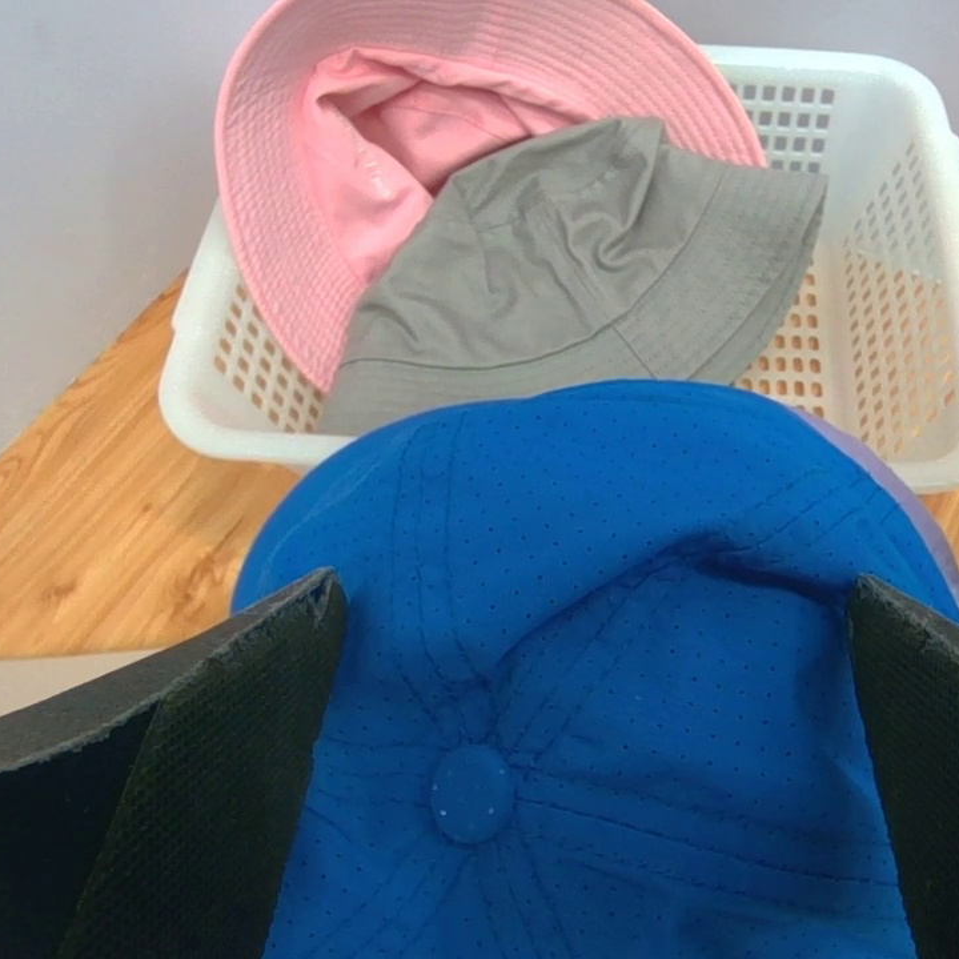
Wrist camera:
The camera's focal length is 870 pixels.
[request] On a round trip from its current spot to the upturned pink hat seen at x=333, y=120 and back, does the gripper's return leg head left in the camera view?
[A] no [B] yes
[reply] [A]
[request] After rotating the picture a whole turn, is the upturned pink hat seen at x=333, y=120 on the left or right of the grey hat seen at x=593, y=260?
[A] left [B] right
[reply] [A]
